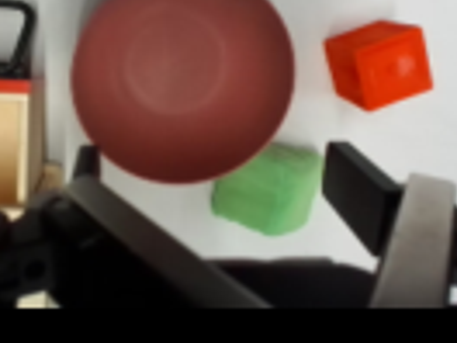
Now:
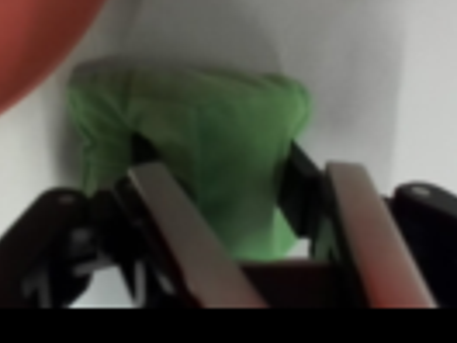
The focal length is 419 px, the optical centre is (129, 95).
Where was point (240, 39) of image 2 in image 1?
[292, 137]
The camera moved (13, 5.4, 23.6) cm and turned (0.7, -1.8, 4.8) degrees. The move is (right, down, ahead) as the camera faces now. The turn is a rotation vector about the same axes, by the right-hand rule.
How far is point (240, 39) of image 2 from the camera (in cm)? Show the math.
In image 1: (292, 137)
Lens distortion: small
With the camera's turn undone = (292, 137) rotated by (-0.7, 1.8, -4.8) degrees = (311, 128)
Disparity in y = 128 − 39 = 89 px
Pixels from centre = 128 − 95 = 33 px
Depth = (focal length × move down − pixels from centre × move ahead) / disparity = (419 × 5.4 − 33 × 23.6) / 89 = (2262.6 − 778.8) / 89 = 1483.8 / 89 = 16.7 cm
